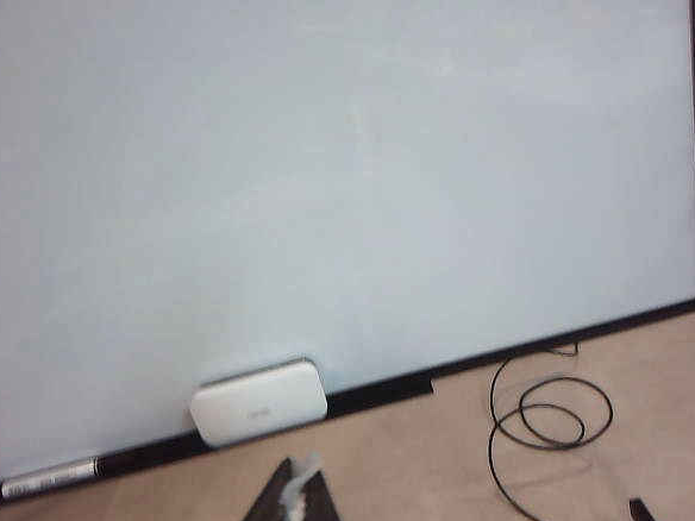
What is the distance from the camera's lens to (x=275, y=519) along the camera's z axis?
8.2 cm

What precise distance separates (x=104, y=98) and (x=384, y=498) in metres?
1.16

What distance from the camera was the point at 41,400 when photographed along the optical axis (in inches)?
21.76

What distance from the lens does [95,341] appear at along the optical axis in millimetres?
531

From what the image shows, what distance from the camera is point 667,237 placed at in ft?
1.69

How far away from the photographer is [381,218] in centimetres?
49.5

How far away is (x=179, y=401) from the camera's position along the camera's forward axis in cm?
55.9

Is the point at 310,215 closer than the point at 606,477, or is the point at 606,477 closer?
the point at 310,215

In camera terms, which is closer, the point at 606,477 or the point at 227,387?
the point at 227,387

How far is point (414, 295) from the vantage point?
1.726 ft

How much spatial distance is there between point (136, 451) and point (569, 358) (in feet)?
4.37

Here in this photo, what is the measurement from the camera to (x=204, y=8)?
42.4 centimetres

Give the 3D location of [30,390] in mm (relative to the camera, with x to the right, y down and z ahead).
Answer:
(-318, 130, 548)

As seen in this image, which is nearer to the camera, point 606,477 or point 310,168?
point 310,168

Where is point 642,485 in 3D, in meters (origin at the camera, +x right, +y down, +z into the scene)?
(0.620, 0.474, 1.143)

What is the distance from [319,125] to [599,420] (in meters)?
1.20

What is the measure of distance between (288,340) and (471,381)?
1.19m

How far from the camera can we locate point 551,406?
1.43 m

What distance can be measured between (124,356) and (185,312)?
0.08 m

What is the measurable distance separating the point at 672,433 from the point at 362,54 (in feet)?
4.01

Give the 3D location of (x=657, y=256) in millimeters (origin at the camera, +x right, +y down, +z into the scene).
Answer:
(298, -4, 521)
